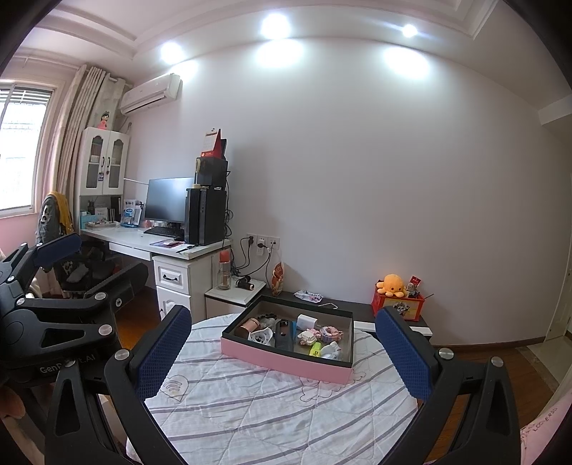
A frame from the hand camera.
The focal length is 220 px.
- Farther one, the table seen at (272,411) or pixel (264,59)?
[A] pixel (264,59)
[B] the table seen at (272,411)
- A
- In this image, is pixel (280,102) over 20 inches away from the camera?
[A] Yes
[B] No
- A
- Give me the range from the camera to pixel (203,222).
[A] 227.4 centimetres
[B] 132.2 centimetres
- B
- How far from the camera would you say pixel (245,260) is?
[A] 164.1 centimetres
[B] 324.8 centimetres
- A
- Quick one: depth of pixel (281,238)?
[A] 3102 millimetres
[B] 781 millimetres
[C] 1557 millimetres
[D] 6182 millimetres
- C
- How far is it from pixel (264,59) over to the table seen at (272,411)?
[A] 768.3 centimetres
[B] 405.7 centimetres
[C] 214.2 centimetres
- C
